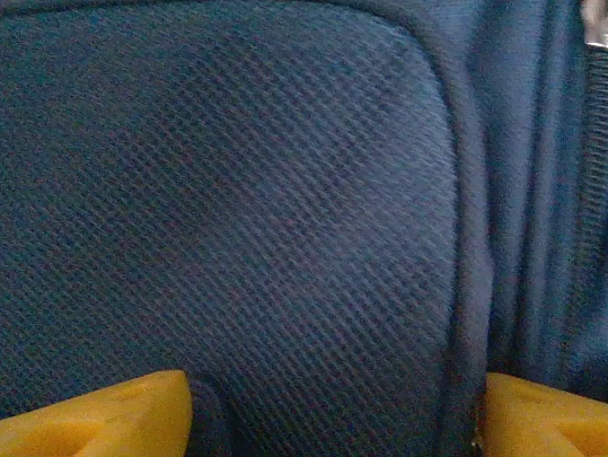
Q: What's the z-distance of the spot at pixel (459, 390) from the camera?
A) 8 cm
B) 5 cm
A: A
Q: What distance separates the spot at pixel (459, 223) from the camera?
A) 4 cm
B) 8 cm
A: B
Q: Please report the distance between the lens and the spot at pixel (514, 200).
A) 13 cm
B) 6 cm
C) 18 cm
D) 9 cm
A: D
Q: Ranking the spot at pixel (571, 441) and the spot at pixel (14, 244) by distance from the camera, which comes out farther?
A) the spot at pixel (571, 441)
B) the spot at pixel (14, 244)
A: B
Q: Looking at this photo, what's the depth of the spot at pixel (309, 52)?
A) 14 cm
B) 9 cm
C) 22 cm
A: B
